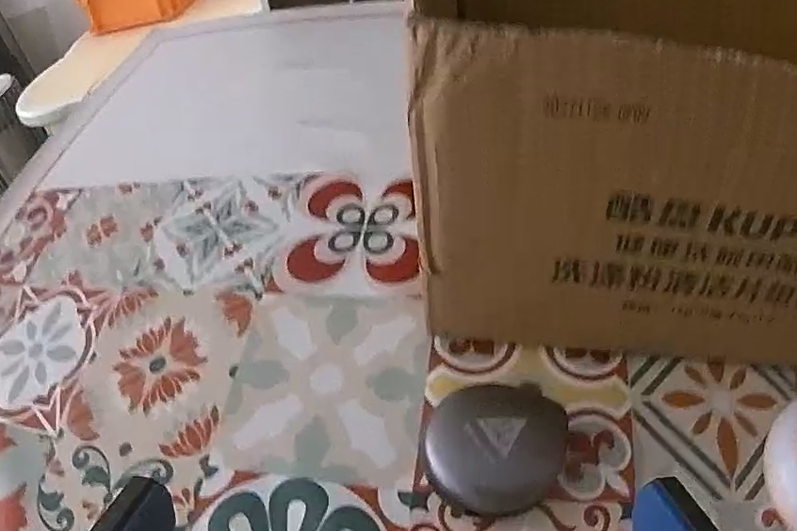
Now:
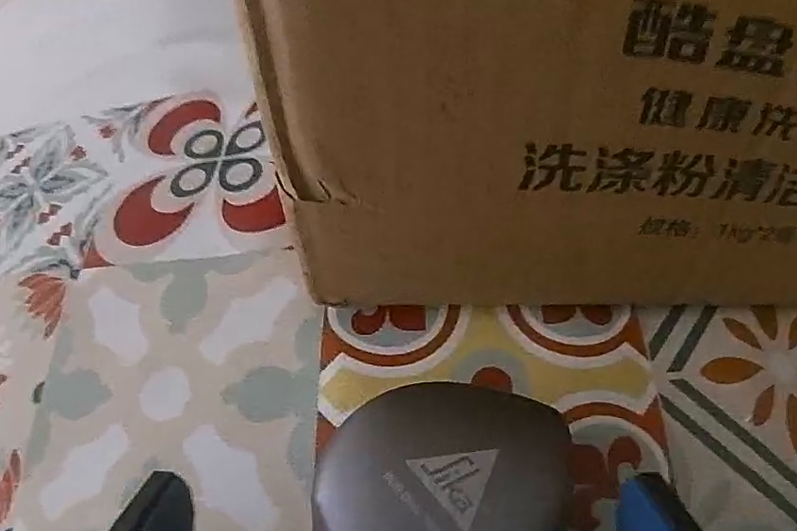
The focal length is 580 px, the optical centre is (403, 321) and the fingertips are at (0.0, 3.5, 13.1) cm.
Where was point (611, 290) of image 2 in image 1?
[609, 341]
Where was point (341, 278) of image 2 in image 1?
[447, 320]
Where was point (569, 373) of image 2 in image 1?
[577, 389]
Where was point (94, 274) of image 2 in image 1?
[274, 298]
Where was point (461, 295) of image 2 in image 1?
[516, 336]
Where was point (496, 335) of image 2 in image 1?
[536, 363]
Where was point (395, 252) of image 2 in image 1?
[480, 308]
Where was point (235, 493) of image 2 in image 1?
[370, 440]
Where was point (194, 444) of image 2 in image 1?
[345, 410]
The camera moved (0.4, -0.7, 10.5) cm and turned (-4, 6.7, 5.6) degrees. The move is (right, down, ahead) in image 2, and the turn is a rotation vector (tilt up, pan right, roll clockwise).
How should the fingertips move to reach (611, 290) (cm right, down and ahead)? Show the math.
In image 1: (609, 341)
Lens distortion: small
With the camera's turn undone = (609, 341) rotated by (4, -6.7, -5.6) degrees = (535, 284)
Parallax in x = 535 − 611 = -76 px
Pixels from centre = 535 − 403 = 132 px
Depth = (focal length × move right − pixels from centre × move ahead) ÷ parallax = (580 × 0.4 − 132 × 10.5) ÷ (-76) = (232 − 1386) ÷ (-76) = -1154 ÷ (-76) = 15.2 cm
Right of the camera ≈ 5.8 cm
Down from the camera ≈ -0.8 cm
Offset = (right, down, depth) − fingertips = (5.8, -0.8, 15.2) − (0.0, 3.5, 13.1) = (5.8, -4.3, 2.1) cm
Between the fingers? no
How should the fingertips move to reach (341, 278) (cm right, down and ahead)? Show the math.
In image 1: (447, 320)
Lens distortion: small
With the camera's turn undone = (447, 320) rotated by (4, -6.7, -5.6) degrees = (377, 279)
Parallax in x = 377 − 341 = 36 px
Pixels from centre = 377 − 403 = -26 px
Depth = (focal length × move right − pixels from centre × move ahead) ÷ parallax = (580 × 0.4 − (-26) × 10.5) ÷ 36 = (232 − (-273)) ÷ 36 = 505 ÷ 36 = 14.0 cm
Right of the camera = (x − centre x) × depth ÷ focal length = (341 − 403) × 14.0 ÷ 580 = -1.5 cm
Down from the camera = (y − centre y) × depth ÷ focal length = (278 − 321) × 14.0 ÷ 580 = -1.0 cm
Offset = (right, down, depth) − fingertips = (-1.5, -1.0, 14.0) − (0.0, 3.5, 13.1) = (-1.5, -4.5, 0.9) cm
Between the fingers? no
